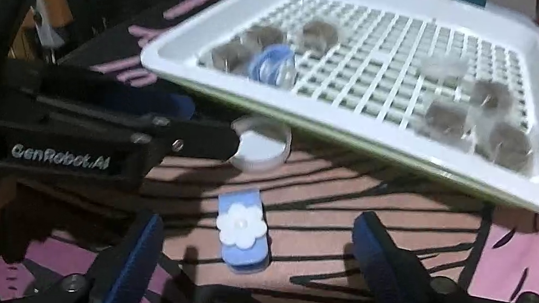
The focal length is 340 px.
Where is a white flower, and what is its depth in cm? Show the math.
Position in the image: (239, 226)
Edge pixels: (219, 231), (264, 221)
Apparent size = sqrt((264 - 219)^2 + (231 - 221)^2) = 46 px
Actual size ≈ 2.0 cm
Distance from the camera = focal length * actual size / apparent size = 340 * 2.0 / 46 = 14.8 cm
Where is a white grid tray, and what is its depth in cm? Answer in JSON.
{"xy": [370, 88], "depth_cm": 23.1}
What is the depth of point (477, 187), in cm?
13.4
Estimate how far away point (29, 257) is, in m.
0.155
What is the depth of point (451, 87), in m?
0.227
